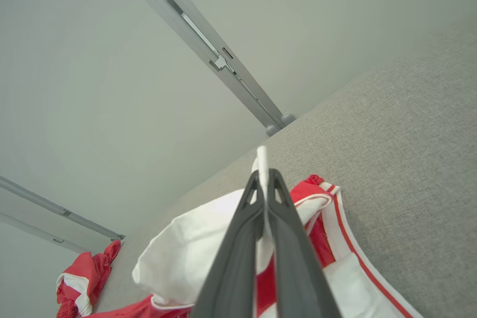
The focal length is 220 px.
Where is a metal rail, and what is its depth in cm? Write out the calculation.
Location: (240, 84)
Edge pixels: (210, 69), (231, 50)
Apparent span = sqrt((231 - 210)**2 + (69 - 50)**2) = 28 px
Real span ~ 7.6 cm
Depth = focal length * real span / apparent span = 220 * 7.6 / 28 = 59.7 cm
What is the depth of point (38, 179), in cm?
82.2
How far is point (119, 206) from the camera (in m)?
0.93
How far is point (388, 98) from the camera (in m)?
0.26
